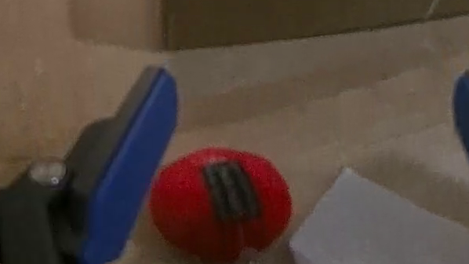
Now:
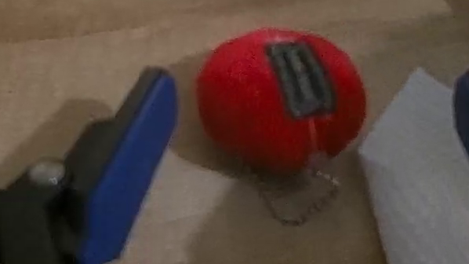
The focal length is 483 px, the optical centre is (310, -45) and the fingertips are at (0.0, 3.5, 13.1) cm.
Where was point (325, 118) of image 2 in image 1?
[251, 223]
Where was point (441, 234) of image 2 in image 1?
out of view
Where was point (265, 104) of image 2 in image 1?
[202, 212]
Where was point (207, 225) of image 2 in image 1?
out of view
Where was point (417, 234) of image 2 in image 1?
out of view
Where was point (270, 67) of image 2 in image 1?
[205, 184]
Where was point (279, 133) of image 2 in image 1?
[212, 235]
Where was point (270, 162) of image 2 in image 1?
[211, 255]
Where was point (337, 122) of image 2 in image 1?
[262, 226]
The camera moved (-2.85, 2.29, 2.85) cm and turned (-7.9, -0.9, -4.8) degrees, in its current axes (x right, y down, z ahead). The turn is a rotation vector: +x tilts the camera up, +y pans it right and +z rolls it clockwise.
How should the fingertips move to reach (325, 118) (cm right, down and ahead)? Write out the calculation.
Same point in image 1: (251, 223)
Lens distortion: too large to triangulate
Depth by eye ≈ 12.7 cm
Right of the camera = (x − centre x) × depth / focal length = (325 − 310) × 12.7 / 483 = 0.4 cm
Down from the camera = (y − centre y) × depth / focal length = (118 − (-45)) × 12.7 / 483 = 4.3 cm
From the fingertips = (right, down, depth) − fingertips = (0.4, 4.3, 12.7) − (0.0, 3.5, 13.1) = (0.4, 0.8, -0.4) cm
Between the fingers? yes
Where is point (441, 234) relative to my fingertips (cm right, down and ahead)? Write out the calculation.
Same point in image 1: out of view, so can't triangulate
Depth by eye ≈ 12.3 cm
Right of the camera ≈ 3.9 cm
Down from the camera ≈ 8.3 cm
From the fingertips = (right, down, depth) − fingertips = (3.9, 8.3, 12.3) − (0.0, 3.5, 13.1) = (3.9, 4.8, -0.8) cm
Between the fingers? no
